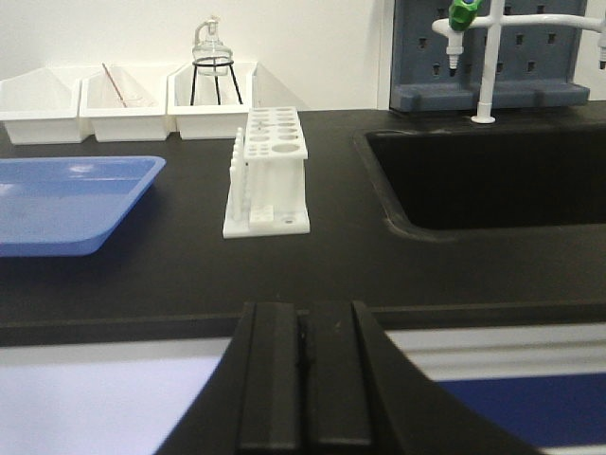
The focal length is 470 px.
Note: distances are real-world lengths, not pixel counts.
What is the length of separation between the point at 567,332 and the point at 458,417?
1.426ft

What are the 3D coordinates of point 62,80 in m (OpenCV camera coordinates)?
(-0.533, -0.297, 1.043)

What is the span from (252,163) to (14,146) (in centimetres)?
61.4

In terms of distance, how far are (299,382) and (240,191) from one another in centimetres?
46.8

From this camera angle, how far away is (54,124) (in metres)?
0.875

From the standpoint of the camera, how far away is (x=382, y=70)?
3.458 ft

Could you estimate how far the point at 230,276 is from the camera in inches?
18.29

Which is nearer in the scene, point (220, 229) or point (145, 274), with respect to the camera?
point (145, 274)

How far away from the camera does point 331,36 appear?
102.8cm

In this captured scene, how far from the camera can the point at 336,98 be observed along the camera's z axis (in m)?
1.087

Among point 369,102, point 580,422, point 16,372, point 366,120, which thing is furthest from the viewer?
point 369,102

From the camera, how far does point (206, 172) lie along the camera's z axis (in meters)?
0.736

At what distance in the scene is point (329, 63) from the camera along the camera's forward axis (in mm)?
1054

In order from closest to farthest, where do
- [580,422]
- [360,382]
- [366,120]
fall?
1. [360,382]
2. [580,422]
3. [366,120]

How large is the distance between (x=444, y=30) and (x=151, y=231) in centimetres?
56.4

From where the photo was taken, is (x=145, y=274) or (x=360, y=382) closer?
(x=360, y=382)

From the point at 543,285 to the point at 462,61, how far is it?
72.3cm

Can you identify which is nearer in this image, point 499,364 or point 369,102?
point 499,364

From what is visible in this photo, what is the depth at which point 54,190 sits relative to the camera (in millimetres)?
678

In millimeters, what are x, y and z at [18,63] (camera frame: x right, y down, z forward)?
(-625, -332, 1035)

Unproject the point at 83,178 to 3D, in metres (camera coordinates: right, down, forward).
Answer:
(-0.327, -0.053, 0.703)

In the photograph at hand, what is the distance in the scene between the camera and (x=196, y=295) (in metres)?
0.437
